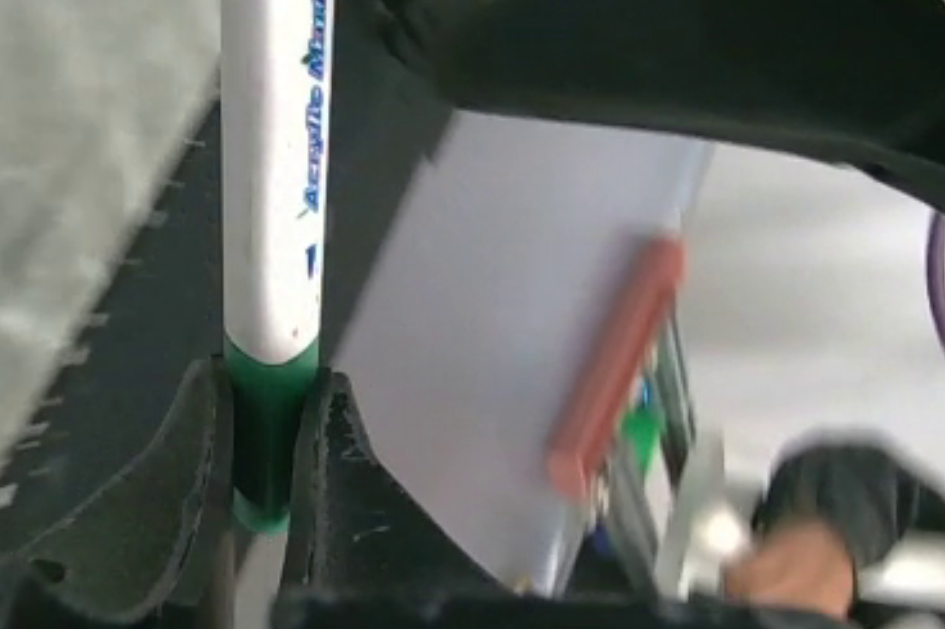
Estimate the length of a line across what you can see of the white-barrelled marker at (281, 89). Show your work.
Actual size ≈ 1.2 cm
Opposite edges: (222, 89), (327, 89)
Apparent size = 327 - 222 = 105 px
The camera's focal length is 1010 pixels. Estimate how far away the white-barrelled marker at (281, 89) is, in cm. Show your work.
Depth = focal length × actual size / apparent size = 1010 × 1.2 / 105 = 11.5 cm
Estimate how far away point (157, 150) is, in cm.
26.3
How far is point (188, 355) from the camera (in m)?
0.29
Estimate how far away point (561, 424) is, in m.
0.65
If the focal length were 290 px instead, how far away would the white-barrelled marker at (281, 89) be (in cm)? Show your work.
Depth = focal length × actual size / apparent size = 290 × 1.2 / 105 = 3.3 cm
